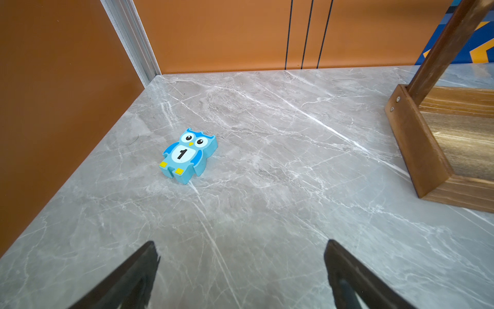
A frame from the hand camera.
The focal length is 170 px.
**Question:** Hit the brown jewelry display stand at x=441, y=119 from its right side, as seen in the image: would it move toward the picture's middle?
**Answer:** Yes

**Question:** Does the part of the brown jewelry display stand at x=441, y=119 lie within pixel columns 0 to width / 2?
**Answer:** No

